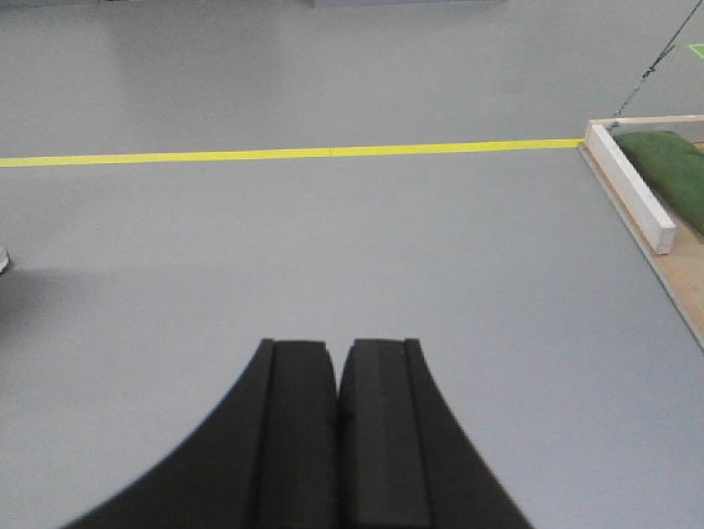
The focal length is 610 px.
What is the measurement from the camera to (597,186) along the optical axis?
5.549ft

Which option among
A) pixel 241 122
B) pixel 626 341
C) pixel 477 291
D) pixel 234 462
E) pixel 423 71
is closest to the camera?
pixel 234 462

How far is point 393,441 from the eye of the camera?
0.11m

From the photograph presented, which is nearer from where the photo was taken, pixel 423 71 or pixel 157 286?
pixel 157 286

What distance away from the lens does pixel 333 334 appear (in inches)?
51.68

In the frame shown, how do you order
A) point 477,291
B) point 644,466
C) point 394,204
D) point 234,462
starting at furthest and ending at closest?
point 394,204
point 477,291
point 644,466
point 234,462

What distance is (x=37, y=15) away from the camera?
10.151 feet

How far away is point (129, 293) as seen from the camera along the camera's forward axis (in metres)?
1.44

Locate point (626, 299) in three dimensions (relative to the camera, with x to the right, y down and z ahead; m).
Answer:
(0.590, 0.074, 1.356)

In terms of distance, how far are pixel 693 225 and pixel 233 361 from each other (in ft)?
3.67

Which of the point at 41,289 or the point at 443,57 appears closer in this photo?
the point at 41,289

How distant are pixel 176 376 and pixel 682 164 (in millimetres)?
1318

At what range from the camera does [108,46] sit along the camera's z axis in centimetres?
270.3

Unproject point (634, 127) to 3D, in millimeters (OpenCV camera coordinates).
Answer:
(806, -391, 1767)

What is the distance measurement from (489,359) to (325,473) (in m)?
1.19

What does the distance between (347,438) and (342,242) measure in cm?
144.9

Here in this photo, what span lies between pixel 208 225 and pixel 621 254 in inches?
40.51

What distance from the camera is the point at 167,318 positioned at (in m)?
1.38

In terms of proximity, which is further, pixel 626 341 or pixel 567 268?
pixel 567 268

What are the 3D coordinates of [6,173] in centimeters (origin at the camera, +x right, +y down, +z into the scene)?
(-106.4, -28.1, 188.8)

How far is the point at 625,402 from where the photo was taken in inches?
45.52

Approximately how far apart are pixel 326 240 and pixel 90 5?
2.47 meters

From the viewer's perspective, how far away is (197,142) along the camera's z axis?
6.517 feet
